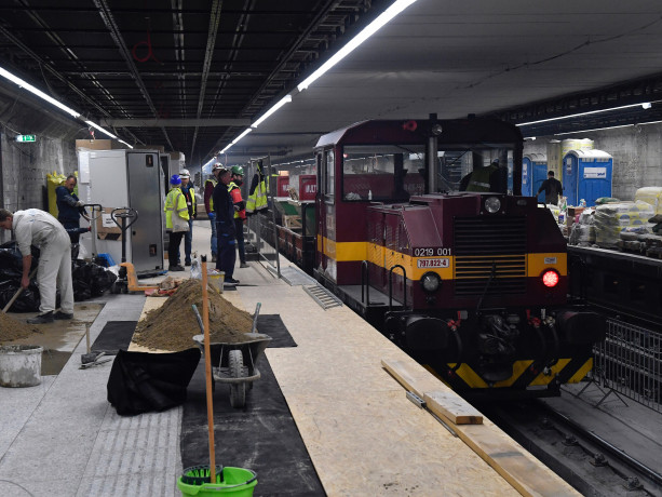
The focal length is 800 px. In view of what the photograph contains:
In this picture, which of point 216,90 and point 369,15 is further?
point 216,90

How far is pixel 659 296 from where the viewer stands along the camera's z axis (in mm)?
11436

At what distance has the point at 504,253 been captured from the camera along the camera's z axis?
8250 mm

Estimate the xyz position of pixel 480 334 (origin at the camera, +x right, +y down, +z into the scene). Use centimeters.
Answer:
(149, 86, 800)

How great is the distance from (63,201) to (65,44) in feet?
12.7

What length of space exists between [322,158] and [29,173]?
42.6ft

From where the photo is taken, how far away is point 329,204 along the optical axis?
35.0ft

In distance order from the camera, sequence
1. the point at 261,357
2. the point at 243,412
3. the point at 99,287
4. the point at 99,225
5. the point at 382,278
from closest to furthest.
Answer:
the point at 243,412, the point at 261,357, the point at 382,278, the point at 99,287, the point at 99,225

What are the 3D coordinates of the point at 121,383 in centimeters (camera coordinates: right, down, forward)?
(-157, 100, 601)

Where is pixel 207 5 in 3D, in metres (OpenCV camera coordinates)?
(-1.46, -2.88, 9.55)

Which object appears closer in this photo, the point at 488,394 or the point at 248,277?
the point at 488,394

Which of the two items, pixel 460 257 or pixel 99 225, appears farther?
pixel 99 225

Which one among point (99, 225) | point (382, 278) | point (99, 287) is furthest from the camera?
point (99, 225)

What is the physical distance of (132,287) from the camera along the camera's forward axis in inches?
490

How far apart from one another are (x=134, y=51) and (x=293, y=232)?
645 cm

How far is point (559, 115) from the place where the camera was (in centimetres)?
2269

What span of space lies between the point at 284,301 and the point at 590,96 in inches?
530

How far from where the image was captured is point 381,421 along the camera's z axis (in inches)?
220

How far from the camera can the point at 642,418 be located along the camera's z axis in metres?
8.91

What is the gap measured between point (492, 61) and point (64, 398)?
463 inches

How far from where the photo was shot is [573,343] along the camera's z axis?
25.7 ft

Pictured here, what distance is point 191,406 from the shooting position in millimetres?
6072

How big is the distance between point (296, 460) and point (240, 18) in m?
6.93
